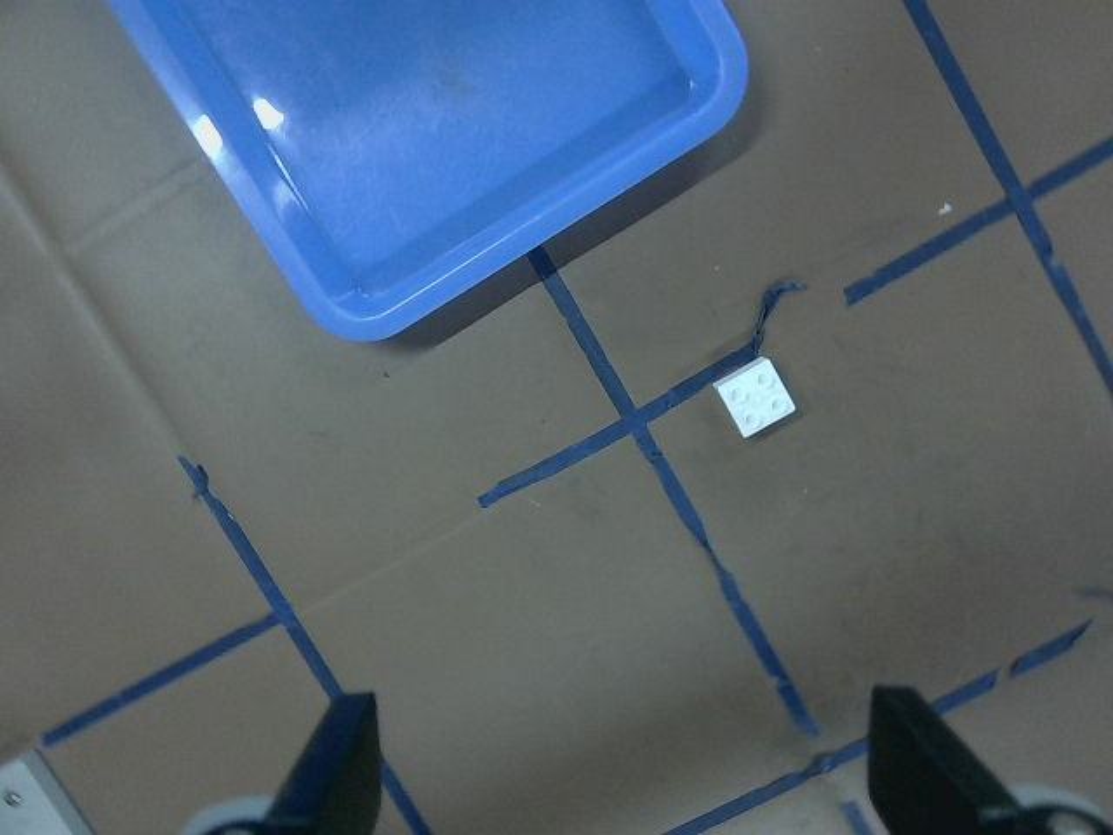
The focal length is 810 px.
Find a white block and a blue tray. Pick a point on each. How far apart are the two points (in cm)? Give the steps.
White block: pixel (755, 395), depth ≈ 43.9 cm
Blue tray: pixel (404, 143), depth ≈ 44.8 cm
Gap in the image plane ≈ 23.8 cm
Depth gap = 44.8 − 43.9 = 0.9 cm
Distance = √(gap in the image plane² + depth gap²) = √(23.8² + 0.9²) = 23.8 cm
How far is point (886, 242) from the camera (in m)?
0.444
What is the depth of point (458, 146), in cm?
44.7
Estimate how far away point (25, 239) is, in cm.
46.8
